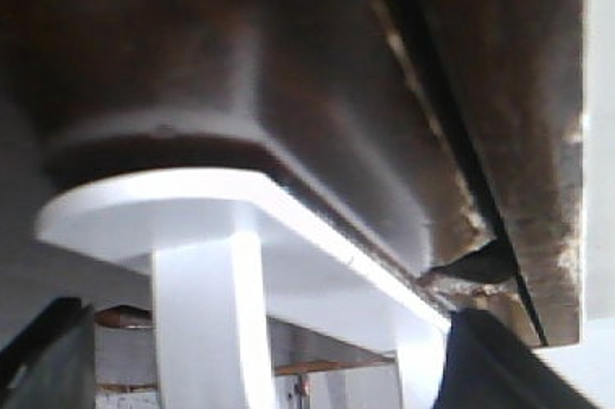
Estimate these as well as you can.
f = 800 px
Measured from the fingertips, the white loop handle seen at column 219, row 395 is 15 millimeters away.
